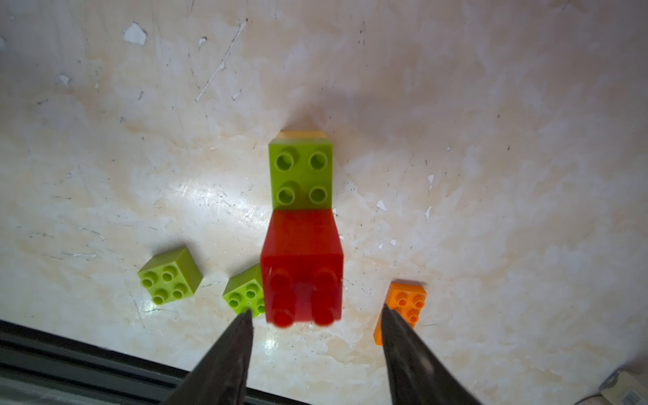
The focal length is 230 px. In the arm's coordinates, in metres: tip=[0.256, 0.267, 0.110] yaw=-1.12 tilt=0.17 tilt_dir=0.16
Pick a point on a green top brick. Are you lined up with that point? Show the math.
Green top brick: pixel (300, 151)
Going straight down, the gripper lands at: (312, 223)
Gap right in the picture ≈ -0.008 m
Gap up in the picture ≈ 0.063 m
Picture right, in the arm's axes = (cos(yaw), sin(yaw)) = (cos(-1.12), sin(-1.12)) = (0.436, -0.900)
Picture up, in the arm's axes = (-sin(yaw), cos(yaw)) = (0.900, 0.436)
Move = gap right × picture right + gap up × picture up = -0.008 × (0.436, -0.900) + 0.063 × (0.900, 0.436) = (0.053, 0.035) m
New position = tip + move = (0.256, 0.267) + (0.053, 0.035) = (0.309, 0.302) m
Length of the move = √(0.053² + 0.035²) = 0.064 m
Lined up (within 0.02 m)? 0.064 ≥ 0.02, so no
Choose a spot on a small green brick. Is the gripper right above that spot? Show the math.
Small green brick: pixel (169, 274)
Going straight down, the gripper lands at: (312, 223)
Gap right in the picture ≈ -0.109 m
Gap up in the picture ≈ -0.030 m
Picture right, in the arm's axes = (cos(yaw), sin(yaw)) = (cos(-1.12), sin(-1.12)) = (0.436, -0.900)
Picture up, in the arm's axes = (-sin(yaw), cos(yaw)) = (0.900, 0.436)
Move = gap right × picture right + gap up × picture up = -0.109 × (0.436, -0.900) + (-0.030) × (0.900, 0.436) = (-0.075, 0.085) m
New position = tip + move = (0.256, 0.267) + (-0.075, 0.085) = (0.181, 0.352) m
Length of the move = √((-0.075)² + 0.085²) = 0.113 m
Lined up (within 0.02 m)? 0.113 ≥ 0.02, so no
